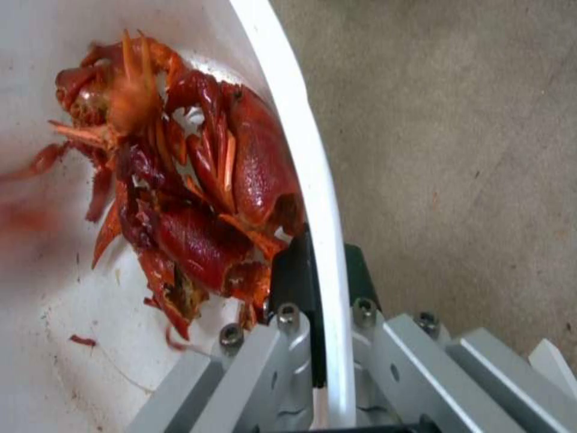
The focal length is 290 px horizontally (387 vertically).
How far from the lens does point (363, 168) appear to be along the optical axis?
0.728 m

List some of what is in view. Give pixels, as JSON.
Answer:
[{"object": "round white plastic bowl", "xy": [312, 174]}]

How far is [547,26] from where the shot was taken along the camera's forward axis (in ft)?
1.860

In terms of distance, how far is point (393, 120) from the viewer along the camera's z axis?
690 mm

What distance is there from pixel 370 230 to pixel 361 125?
0.195m

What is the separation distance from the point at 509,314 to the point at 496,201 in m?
0.193

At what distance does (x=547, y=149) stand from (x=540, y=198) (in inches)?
2.91

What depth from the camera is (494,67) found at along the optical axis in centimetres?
60.4

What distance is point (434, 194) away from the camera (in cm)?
67.0

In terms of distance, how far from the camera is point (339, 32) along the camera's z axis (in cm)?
71.7

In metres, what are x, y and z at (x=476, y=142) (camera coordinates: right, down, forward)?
(0.405, -0.118, 0.629)

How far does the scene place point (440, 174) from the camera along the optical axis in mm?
662

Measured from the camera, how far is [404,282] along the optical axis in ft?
2.363

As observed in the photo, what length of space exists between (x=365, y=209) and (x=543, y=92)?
1.278ft

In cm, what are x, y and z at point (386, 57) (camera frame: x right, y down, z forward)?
(23.0, -27.7, 68.2)
